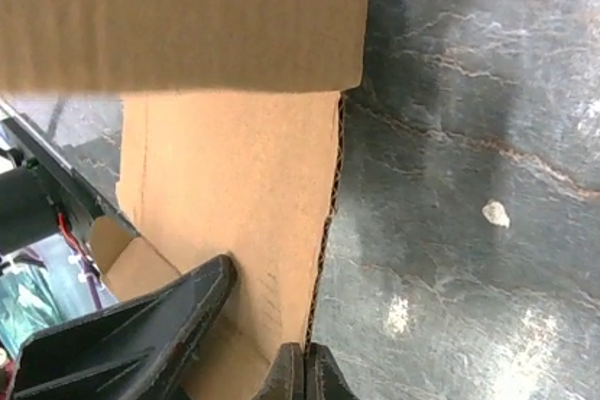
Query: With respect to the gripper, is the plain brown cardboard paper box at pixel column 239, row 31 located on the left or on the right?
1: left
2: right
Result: 1
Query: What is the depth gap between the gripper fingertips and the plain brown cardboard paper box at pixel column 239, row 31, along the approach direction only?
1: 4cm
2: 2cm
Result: 2
